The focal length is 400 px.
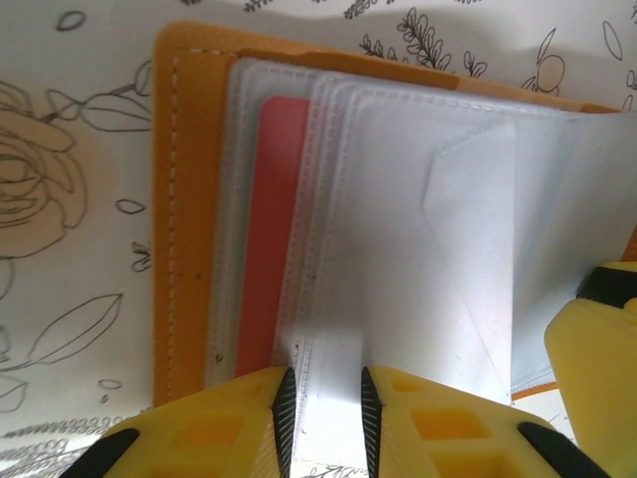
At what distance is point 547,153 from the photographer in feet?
0.330

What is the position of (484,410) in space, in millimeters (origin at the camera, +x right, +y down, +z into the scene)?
(29, 30, 68)

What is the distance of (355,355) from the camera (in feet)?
0.308

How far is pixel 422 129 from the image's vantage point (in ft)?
0.265

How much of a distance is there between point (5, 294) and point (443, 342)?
0.311 feet

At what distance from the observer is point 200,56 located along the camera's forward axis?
0.065m

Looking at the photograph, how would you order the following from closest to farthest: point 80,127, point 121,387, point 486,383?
1. point 80,127
2. point 121,387
3. point 486,383

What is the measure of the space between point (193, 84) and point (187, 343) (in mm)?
52

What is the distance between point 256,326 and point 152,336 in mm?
22

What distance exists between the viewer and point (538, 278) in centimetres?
11.6

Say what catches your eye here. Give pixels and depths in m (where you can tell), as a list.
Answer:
- clear pocket leaf (429, 257)
- red card (268, 237): 0.078 m

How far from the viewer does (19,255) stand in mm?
68

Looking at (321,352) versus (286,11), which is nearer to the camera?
(286,11)

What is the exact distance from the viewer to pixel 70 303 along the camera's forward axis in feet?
0.246

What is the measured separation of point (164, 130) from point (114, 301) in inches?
1.39

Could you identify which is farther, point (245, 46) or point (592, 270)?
point (592, 270)

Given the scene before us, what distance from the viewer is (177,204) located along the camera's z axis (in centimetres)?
7.3

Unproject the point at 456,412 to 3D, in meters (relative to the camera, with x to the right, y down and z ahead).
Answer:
(0.024, 0.030, 0.069)
